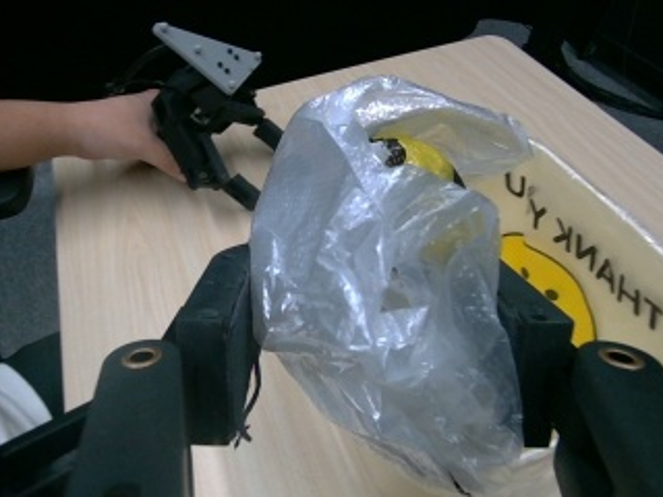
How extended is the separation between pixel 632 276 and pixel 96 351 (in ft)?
1.17

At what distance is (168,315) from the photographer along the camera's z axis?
0.36 m

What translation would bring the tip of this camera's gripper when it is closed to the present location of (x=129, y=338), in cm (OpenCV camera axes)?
(-16.2, 6.4, 23.3)

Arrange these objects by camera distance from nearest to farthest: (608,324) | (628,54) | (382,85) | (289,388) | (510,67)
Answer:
(382,85)
(608,324)
(289,388)
(510,67)
(628,54)

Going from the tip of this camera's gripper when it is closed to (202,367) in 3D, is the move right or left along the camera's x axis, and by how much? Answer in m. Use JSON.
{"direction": "left", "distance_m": 0.025}

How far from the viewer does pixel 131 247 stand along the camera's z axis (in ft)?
1.32

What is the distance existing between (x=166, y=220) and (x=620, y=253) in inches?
14.08

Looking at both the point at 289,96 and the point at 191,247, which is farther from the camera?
the point at 289,96

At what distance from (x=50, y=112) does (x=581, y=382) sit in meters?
0.43

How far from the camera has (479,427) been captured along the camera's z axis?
76 mm

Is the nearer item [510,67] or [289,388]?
[289,388]

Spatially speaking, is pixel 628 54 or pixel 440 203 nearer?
pixel 440 203

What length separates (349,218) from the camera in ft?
0.26

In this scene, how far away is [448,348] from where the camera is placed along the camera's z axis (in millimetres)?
75

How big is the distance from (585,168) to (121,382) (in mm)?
510

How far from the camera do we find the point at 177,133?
0.38 m

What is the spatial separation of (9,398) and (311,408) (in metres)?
0.26

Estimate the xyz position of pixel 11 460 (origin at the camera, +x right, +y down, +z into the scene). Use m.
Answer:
(-0.044, 0.029, 0.059)

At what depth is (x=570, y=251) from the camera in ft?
0.87

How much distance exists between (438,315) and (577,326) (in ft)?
0.79

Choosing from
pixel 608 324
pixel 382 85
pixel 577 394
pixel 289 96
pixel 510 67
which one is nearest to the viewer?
pixel 577 394

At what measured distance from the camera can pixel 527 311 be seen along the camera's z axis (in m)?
0.08

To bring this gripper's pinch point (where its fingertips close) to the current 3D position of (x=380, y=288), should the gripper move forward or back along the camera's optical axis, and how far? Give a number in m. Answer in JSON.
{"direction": "back", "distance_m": 0.037}

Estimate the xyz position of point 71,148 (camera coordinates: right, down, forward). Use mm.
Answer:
(-229, -89, 385)

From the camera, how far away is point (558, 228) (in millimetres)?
269

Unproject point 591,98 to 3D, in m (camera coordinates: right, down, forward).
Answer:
(0.930, -0.539, 1.645)

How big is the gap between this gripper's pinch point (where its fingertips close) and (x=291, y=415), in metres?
0.23
